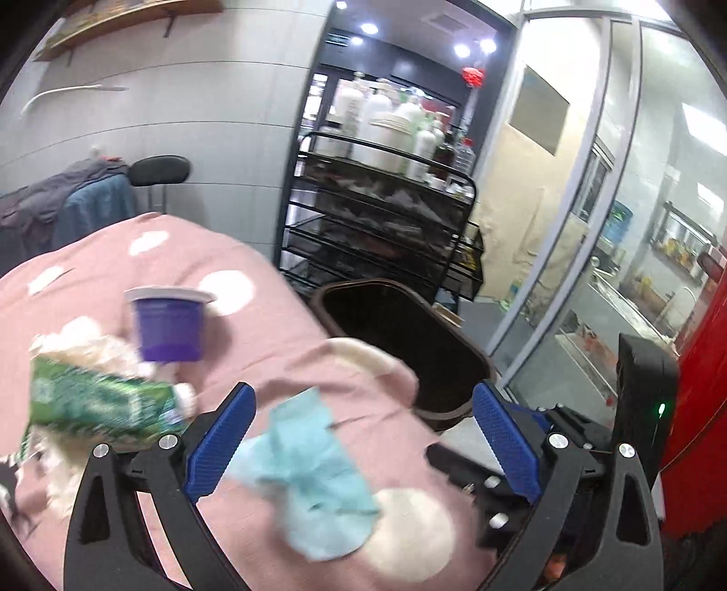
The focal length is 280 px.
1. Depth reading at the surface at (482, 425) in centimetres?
9.7
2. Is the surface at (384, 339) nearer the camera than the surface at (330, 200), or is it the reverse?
surface at (384, 339)
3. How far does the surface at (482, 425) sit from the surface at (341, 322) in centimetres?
43.9
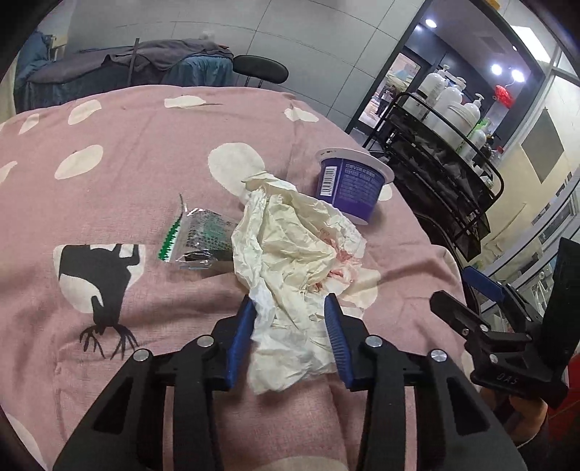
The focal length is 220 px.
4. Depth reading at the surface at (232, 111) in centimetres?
28.1
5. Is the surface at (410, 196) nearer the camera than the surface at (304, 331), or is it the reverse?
surface at (304, 331)
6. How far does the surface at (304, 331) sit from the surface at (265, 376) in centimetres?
3.3
